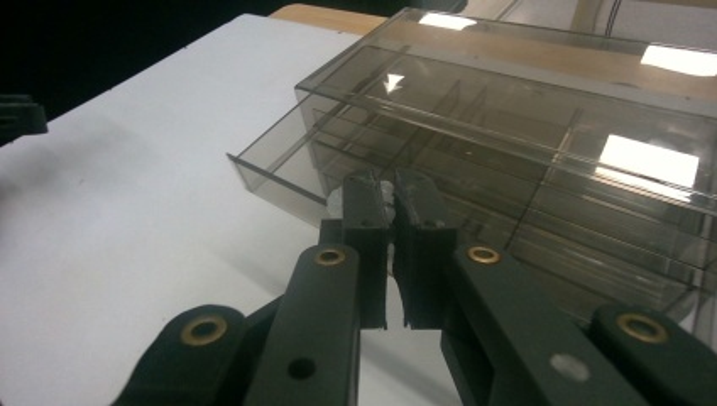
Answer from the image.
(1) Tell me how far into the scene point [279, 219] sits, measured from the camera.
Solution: Depth: 299 mm.
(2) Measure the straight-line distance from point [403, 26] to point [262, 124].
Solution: I get 182 mm.
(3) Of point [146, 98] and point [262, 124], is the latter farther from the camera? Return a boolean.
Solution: false
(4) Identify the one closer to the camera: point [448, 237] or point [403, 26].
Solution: Point [448, 237] sits closer.
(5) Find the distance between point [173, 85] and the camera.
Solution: 475 mm.
